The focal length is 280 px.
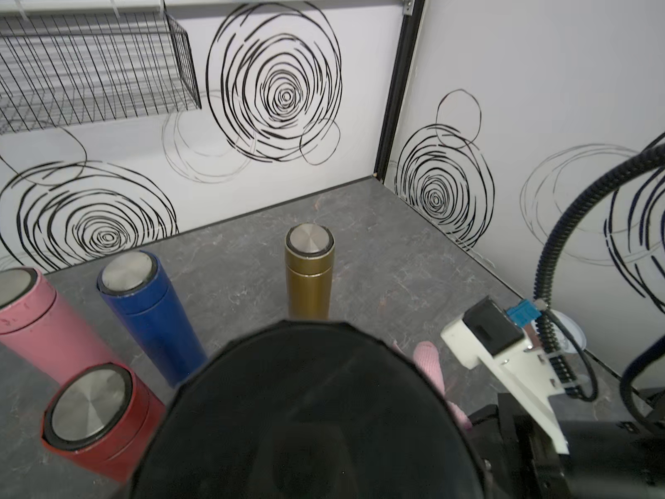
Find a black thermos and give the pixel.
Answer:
[311,410]

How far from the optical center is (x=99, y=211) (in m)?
0.56

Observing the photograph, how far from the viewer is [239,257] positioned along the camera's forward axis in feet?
1.99

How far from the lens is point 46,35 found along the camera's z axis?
1.197 feet

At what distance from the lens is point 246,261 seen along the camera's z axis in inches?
23.70

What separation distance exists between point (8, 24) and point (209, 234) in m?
0.42

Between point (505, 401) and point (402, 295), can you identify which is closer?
point (505, 401)

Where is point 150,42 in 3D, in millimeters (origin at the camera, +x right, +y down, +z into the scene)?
(-302, -320, 439)

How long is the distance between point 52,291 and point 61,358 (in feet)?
0.27

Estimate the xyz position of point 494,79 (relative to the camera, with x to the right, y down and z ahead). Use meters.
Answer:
(0.313, -0.310, 0.576)

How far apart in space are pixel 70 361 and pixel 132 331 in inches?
3.90

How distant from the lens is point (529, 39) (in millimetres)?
512

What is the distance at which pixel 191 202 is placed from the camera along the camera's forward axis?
0.66m

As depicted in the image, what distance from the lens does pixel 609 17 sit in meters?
0.43

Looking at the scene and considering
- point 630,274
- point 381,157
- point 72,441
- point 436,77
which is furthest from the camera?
point 381,157

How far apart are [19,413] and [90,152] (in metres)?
0.42

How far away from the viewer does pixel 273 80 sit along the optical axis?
0.60 m

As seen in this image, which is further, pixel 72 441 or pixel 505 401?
pixel 505 401
